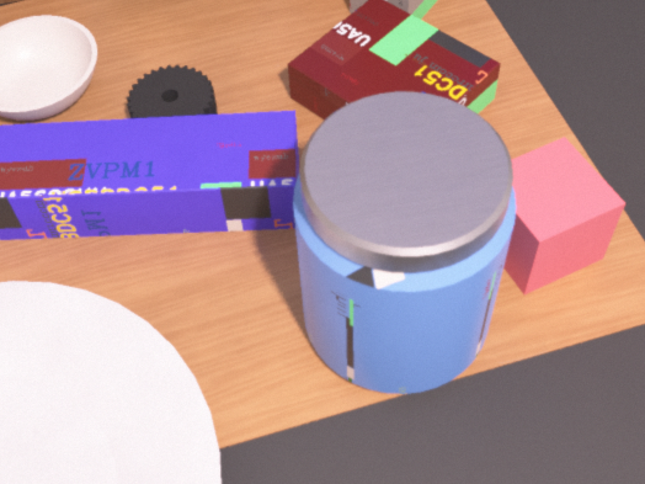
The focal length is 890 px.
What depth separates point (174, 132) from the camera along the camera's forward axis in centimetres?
44.6

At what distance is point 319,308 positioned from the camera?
36.8 centimetres

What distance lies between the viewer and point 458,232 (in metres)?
0.315

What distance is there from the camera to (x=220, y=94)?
510mm

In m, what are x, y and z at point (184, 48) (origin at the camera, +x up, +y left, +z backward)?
(0.117, 0.084, -0.533)

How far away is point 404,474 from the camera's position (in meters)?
0.382

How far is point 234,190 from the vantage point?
42.6cm

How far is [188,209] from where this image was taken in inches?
17.25

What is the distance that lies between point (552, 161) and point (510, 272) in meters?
0.056

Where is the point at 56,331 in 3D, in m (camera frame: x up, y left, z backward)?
(-0.042, 0.125, -0.411)

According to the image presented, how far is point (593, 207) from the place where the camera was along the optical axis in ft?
1.319

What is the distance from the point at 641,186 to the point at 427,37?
13.5 centimetres
